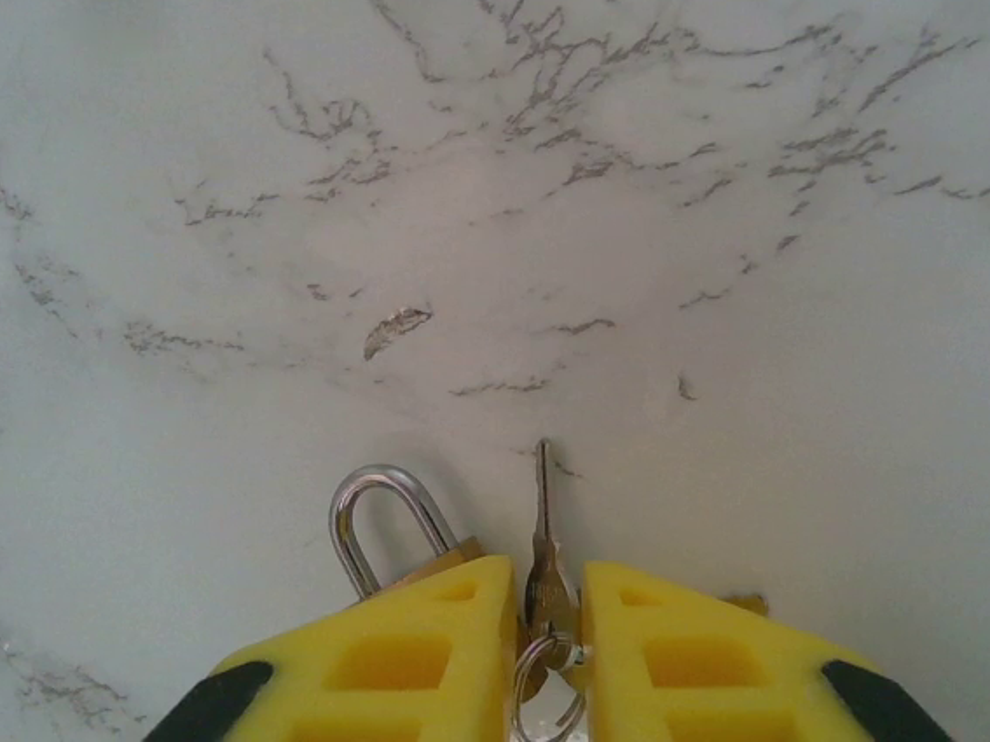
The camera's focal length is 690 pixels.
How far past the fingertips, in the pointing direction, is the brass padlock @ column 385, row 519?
2.3 cm
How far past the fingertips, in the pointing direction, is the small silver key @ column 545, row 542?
1.1 cm
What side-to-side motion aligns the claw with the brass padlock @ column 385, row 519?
2.8 cm to the left
